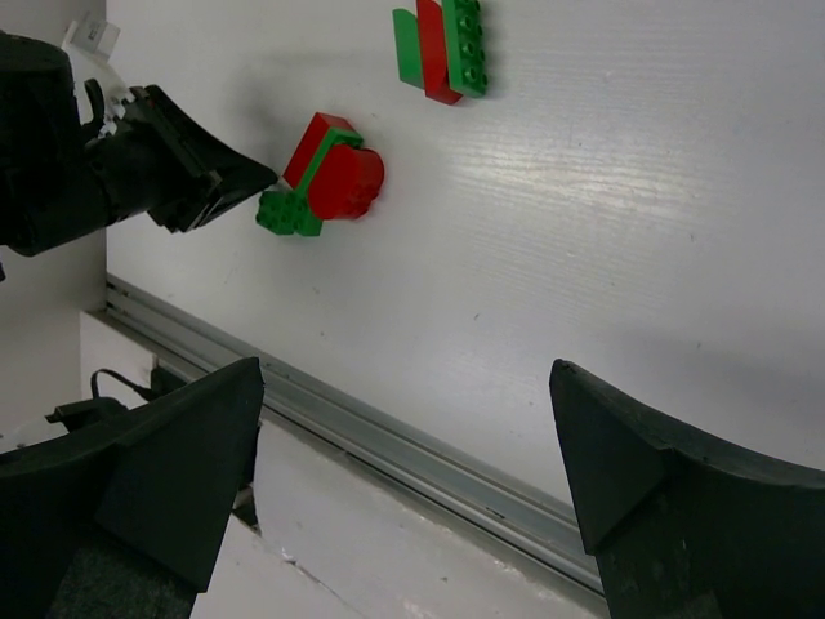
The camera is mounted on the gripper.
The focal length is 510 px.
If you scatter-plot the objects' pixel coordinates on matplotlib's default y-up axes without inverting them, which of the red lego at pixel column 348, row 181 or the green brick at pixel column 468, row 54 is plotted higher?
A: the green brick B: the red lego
B
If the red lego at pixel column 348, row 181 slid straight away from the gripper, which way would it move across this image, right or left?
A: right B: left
B
